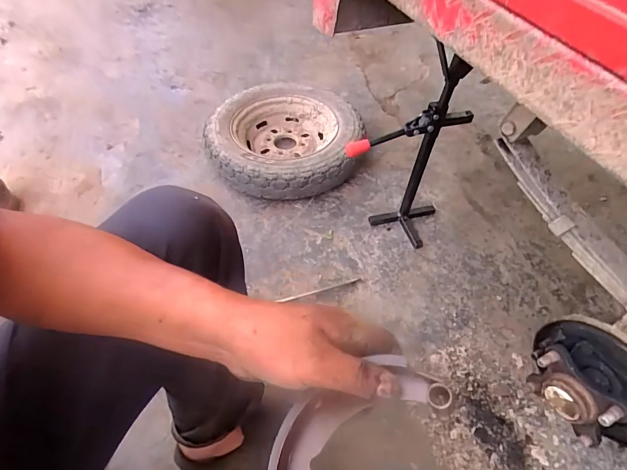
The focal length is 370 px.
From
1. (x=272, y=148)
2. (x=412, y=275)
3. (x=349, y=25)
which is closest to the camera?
(x=349, y=25)

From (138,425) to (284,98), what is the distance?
39.51 inches

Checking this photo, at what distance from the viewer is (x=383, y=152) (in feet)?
3.804

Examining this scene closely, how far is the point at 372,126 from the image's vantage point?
1.313 metres

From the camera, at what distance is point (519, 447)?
2.229 ft

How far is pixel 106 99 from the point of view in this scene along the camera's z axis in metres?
1.400

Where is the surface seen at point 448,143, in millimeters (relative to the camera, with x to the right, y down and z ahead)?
(453, -308, 1230)

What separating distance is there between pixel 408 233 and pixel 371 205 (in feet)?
0.447

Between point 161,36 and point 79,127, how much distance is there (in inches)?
25.03

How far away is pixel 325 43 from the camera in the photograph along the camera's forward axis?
5.502 ft

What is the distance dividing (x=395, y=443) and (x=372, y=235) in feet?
1.595

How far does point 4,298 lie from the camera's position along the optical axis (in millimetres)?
312

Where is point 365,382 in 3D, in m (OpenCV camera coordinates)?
(0.036, 0.104, 0.257)

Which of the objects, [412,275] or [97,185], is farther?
[97,185]

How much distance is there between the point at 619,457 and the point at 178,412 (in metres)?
0.780

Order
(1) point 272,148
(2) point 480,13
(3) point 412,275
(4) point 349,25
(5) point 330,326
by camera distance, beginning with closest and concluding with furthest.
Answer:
(5) point 330,326 → (2) point 480,13 → (4) point 349,25 → (3) point 412,275 → (1) point 272,148

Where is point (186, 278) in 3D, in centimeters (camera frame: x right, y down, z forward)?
(-10.1, 3.4, 29.1)

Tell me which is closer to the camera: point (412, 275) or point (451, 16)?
point (451, 16)

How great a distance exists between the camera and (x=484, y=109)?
134.3 centimetres

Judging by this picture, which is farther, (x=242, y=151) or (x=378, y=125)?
(x=378, y=125)

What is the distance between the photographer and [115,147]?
1195 millimetres

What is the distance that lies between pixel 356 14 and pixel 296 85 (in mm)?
662

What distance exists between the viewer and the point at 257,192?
1.014m
